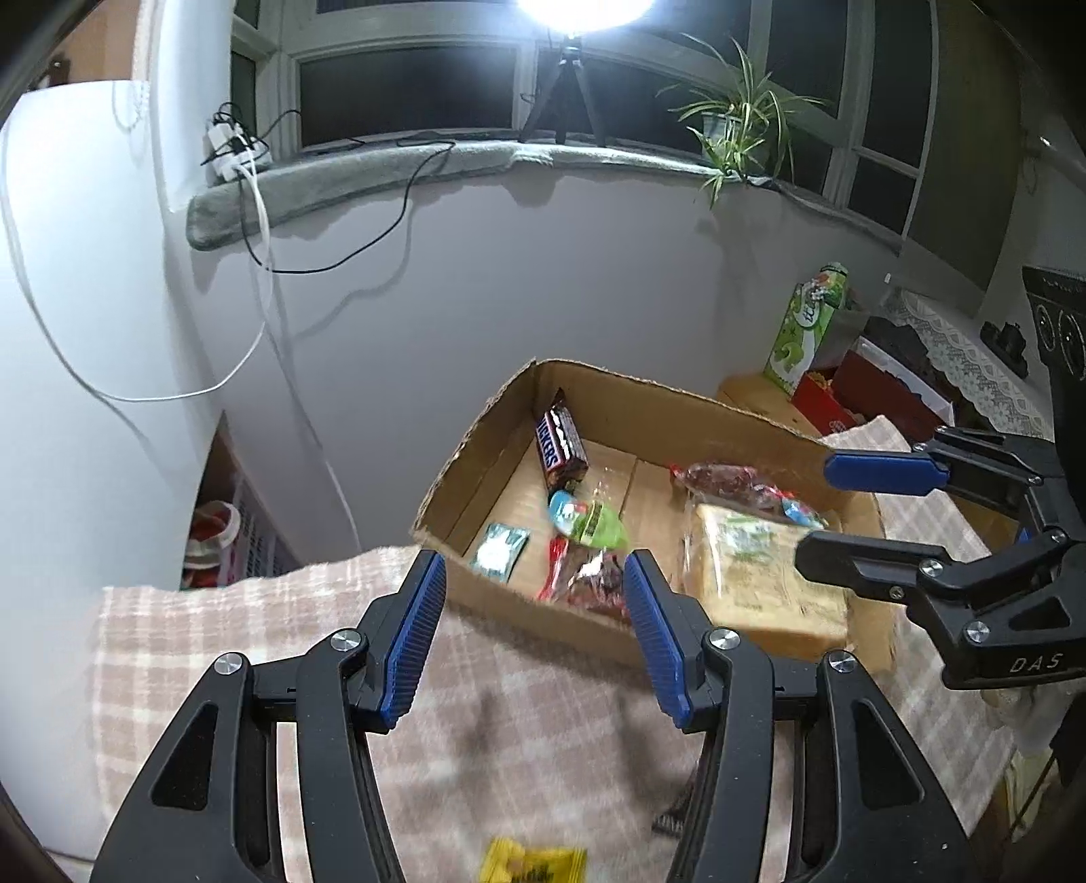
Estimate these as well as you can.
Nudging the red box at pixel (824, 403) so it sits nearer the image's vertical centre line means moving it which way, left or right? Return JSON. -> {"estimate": "left"}
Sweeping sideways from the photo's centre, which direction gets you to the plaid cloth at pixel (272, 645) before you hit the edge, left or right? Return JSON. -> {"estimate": "left"}
